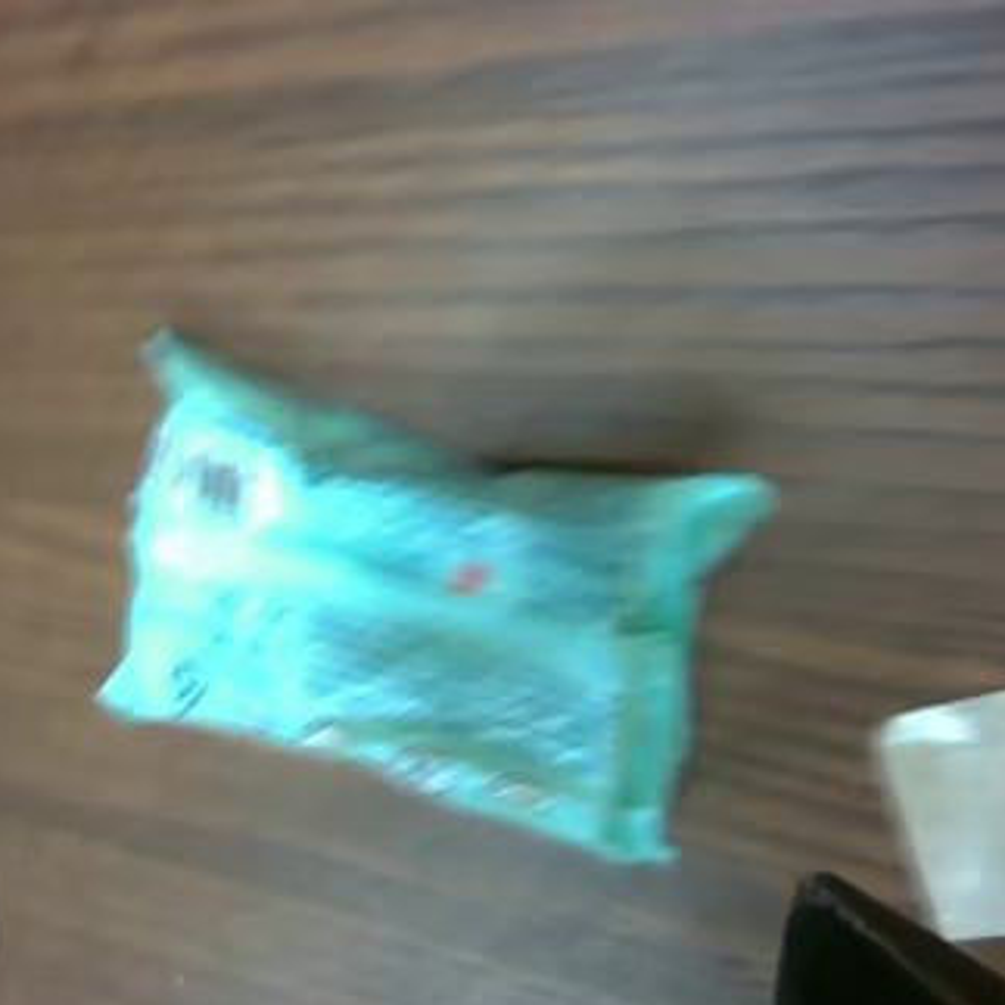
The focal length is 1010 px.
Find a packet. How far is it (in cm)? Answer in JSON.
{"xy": [415, 617], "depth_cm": 18.9}
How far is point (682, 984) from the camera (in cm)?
21.9
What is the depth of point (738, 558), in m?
0.197
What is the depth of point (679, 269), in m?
0.190
